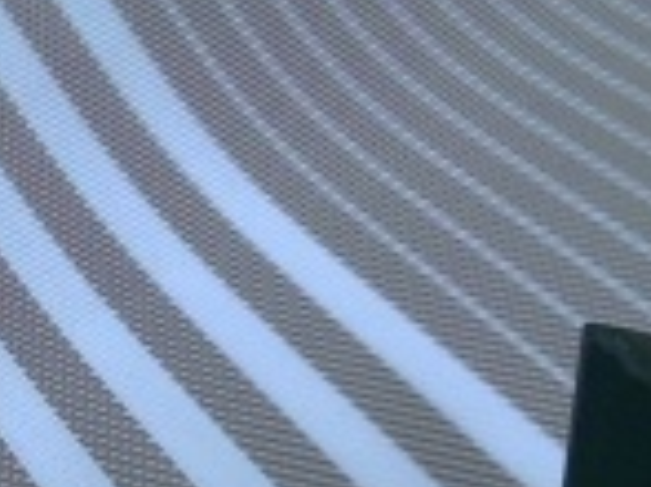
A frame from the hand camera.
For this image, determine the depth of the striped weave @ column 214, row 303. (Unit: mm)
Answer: around 200 millimetres
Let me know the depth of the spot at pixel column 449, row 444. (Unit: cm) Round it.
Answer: around 18 centimetres
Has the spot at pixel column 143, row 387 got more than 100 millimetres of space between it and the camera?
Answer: yes
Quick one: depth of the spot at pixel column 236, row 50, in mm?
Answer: around 239 millimetres
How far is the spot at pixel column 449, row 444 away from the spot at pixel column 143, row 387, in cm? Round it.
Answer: around 6 centimetres
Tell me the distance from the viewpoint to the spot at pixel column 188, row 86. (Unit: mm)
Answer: around 232 millimetres
